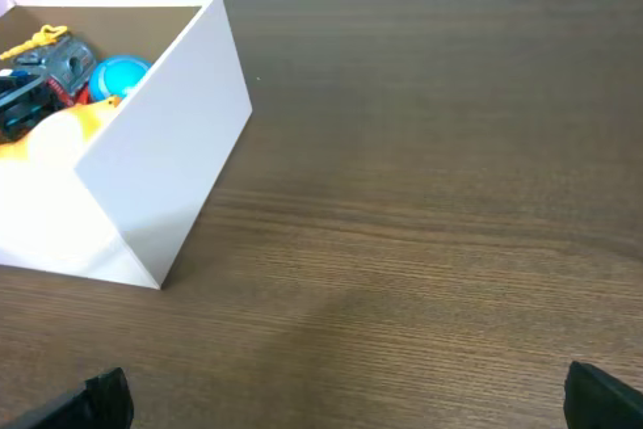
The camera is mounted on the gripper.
How far from the tips of my gripper is the box at (91,218)? Answer in millimeters. A rough figure will do.
184 millimeters
